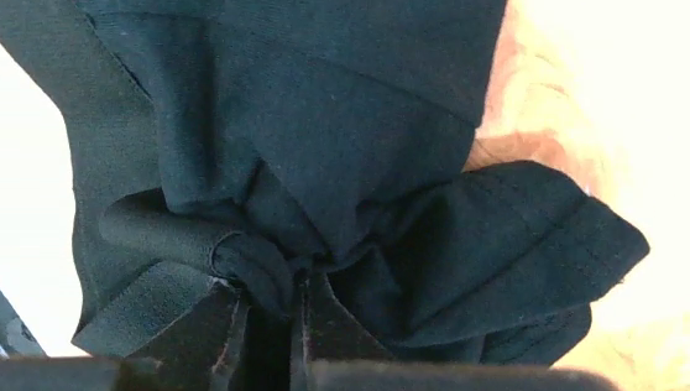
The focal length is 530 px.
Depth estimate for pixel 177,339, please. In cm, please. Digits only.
8
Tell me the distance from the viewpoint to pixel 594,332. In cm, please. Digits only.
16
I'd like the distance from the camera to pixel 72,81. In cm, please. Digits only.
14
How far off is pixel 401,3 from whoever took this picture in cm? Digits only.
12
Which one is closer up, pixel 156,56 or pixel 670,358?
pixel 156,56
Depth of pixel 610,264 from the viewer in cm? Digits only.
13
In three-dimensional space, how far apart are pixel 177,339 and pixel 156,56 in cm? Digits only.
7
